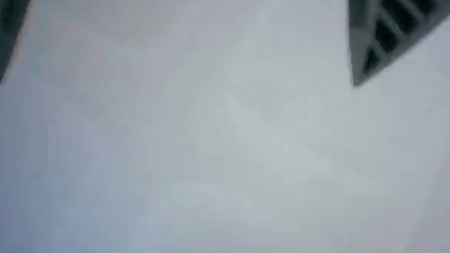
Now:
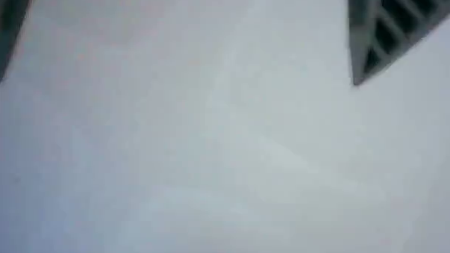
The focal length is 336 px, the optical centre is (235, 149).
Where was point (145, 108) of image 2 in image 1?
[149, 118]
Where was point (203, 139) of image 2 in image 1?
[205, 148]
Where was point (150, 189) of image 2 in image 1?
[153, 197]
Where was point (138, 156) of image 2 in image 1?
[142, 164]
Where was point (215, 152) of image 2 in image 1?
[216, 161]
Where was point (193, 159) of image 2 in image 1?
[195, 167]
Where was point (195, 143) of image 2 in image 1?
[197, 152]
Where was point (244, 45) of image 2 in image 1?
[244, 58]
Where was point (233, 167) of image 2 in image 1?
[234, 175]
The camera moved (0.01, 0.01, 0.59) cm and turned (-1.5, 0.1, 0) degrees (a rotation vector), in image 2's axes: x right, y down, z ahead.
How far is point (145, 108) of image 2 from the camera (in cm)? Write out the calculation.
Match in image 1: (149, 118)
Lens distortion: small
With the camera's turn undone = (149, 118) rotated by (1.5, -0.1, 0) degrees = (148, 109)
Shift in x = 148 - 145 = 3 px, too small to triangulate
Estimated depth ≈ 18.5 cm
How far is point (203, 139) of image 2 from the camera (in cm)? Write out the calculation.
Match in image 1: (205, 148)
Lens distortion: small
With the camera's turn undone = (205, 148) rotated by (1.5, -0.1, 0) degrees = (204, 139)
Shift in x = 204 - 203 = 1 px, too small to triangulate
Estimated depth ≈ 18.6 cm
